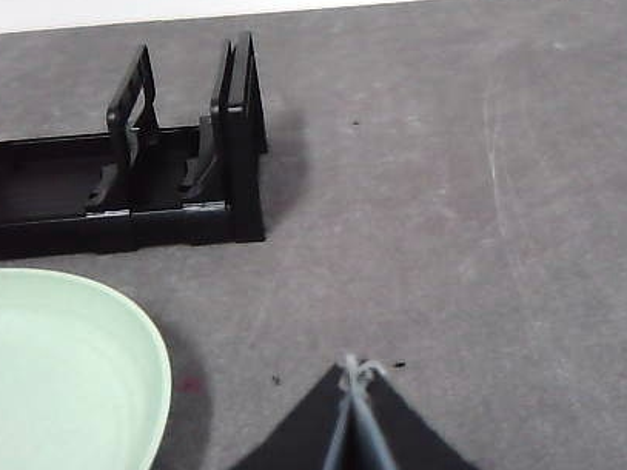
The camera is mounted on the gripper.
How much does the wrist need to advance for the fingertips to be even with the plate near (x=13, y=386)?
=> 5.5 in
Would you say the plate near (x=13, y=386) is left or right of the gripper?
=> left
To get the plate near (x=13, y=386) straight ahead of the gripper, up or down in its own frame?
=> down
